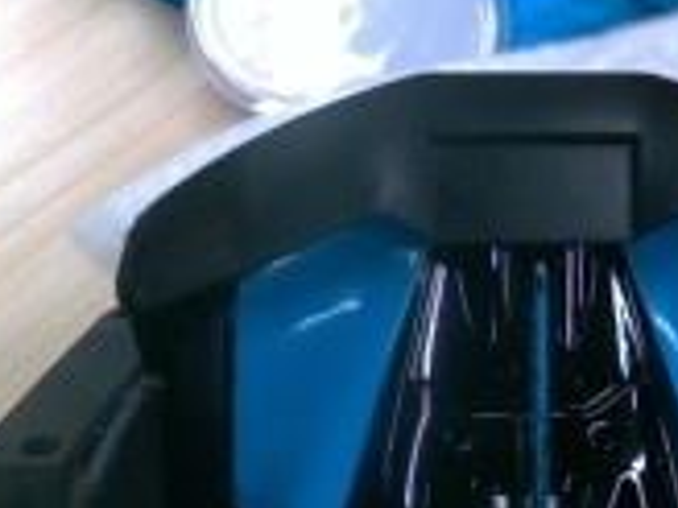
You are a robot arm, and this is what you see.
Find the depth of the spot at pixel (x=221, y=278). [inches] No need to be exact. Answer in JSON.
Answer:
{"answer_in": 3}
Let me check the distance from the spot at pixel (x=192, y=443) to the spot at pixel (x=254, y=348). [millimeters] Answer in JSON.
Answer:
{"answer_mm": 11}
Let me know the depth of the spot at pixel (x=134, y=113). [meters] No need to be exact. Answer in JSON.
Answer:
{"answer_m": 0.26}
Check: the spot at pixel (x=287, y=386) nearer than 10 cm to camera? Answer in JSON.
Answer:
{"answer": true}
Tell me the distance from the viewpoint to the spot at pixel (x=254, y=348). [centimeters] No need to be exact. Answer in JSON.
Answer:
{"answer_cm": 8}
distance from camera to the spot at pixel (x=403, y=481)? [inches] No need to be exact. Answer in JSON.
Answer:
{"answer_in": 3}
